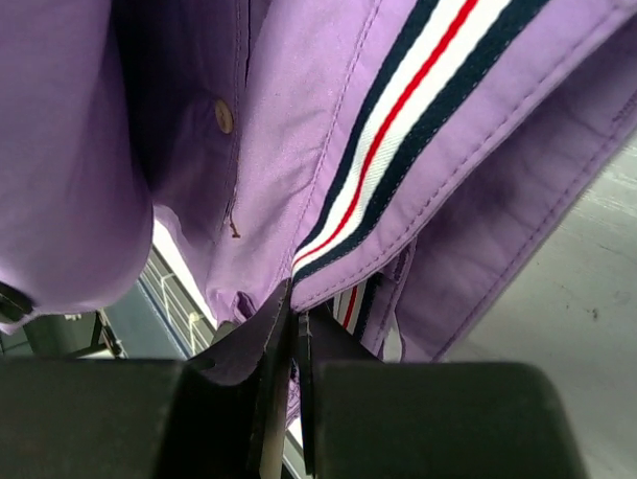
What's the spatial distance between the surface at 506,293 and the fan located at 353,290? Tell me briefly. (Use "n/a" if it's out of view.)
n/a
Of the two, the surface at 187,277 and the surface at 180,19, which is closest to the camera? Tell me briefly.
I'd say the surface at 180,19.
